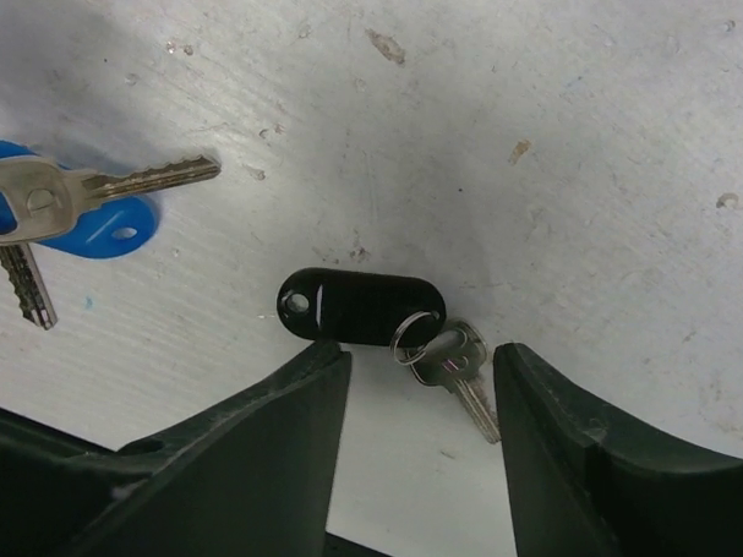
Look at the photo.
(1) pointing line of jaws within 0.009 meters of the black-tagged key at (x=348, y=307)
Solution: No.
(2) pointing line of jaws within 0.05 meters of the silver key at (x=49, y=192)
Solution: No.
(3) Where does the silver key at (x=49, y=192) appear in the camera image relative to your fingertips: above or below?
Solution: Above.
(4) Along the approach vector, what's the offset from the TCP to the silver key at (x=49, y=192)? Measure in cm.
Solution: 0.7 centimeters.
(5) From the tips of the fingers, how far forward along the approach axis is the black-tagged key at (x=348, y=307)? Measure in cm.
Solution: 1.1 centimeters.
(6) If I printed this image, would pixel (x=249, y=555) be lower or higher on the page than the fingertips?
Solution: Lower.
